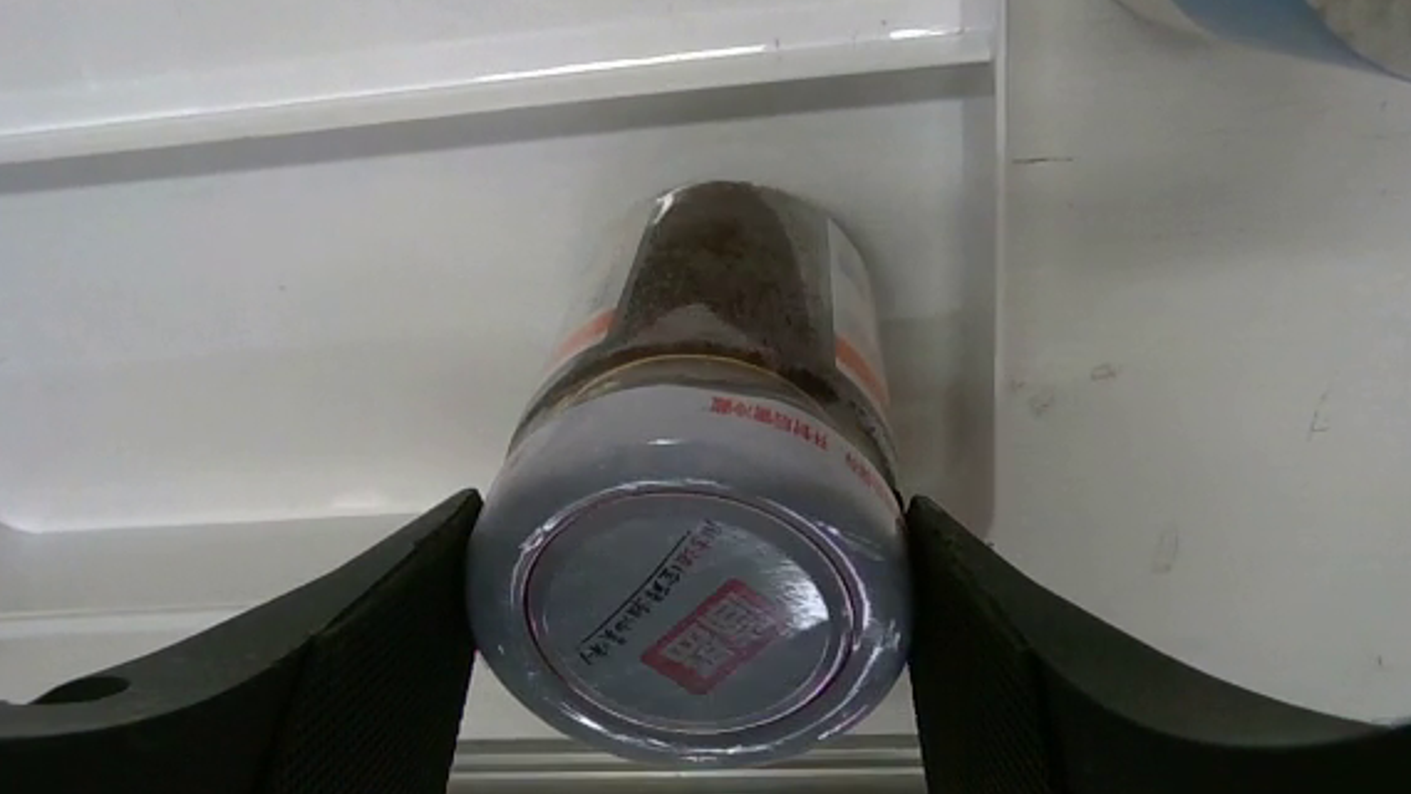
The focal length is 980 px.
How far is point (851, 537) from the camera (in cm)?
11.2
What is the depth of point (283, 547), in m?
0.249
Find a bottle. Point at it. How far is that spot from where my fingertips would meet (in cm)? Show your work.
Where the fingertips would meet: at (696, 520), depth ~ 14.9 cm
Bottle: at (690, 569), depth ~ 11.3 cm
Ahead = object depth - fingertip depth = 11.3 - 14.9 = -3.6 cm
Right of the fingertips ~ 0.1 cm
Down from the fingertips ~ 0.2 cm
Straight-line distance = sqrt(ahead**2 + right**2 + down**2) = sqrt((-3.6)**2 + 0.1**2 + 0.2**2) = 3.6 cm
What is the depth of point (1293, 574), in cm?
24.0
